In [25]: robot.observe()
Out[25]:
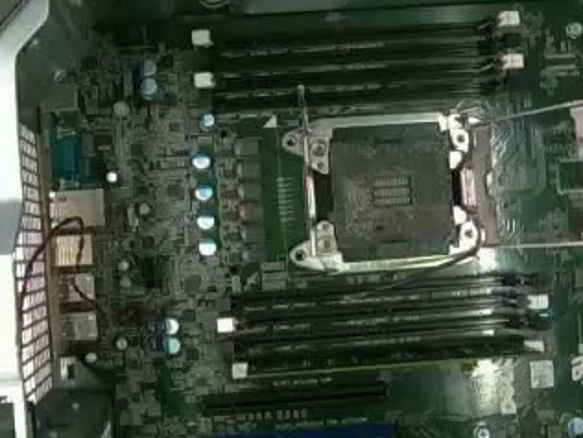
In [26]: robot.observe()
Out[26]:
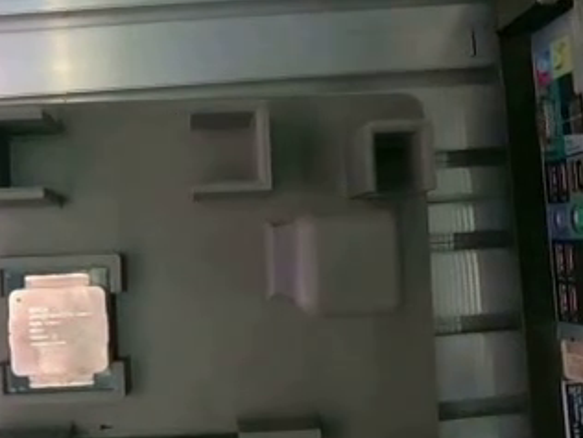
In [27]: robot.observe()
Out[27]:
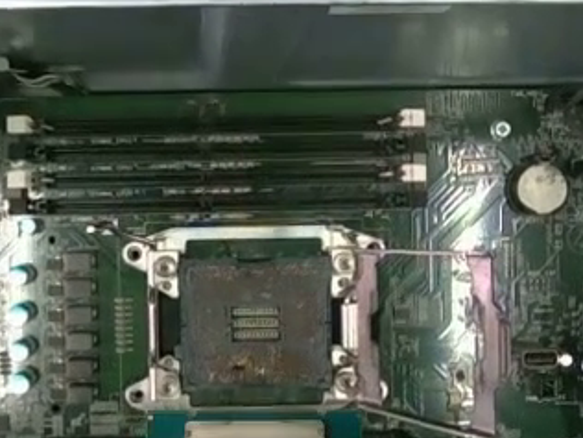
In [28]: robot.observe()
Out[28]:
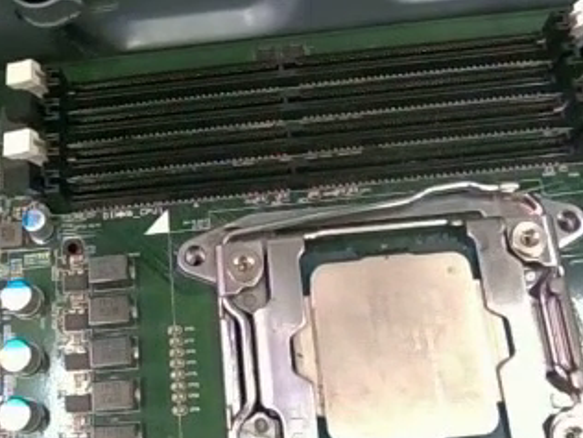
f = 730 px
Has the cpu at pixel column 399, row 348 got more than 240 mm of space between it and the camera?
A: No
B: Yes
A
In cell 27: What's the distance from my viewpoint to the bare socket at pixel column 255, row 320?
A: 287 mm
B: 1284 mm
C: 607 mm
A
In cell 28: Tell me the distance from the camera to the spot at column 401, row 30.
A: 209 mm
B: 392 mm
A
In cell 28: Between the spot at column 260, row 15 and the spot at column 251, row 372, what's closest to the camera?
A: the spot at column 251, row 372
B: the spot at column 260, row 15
A
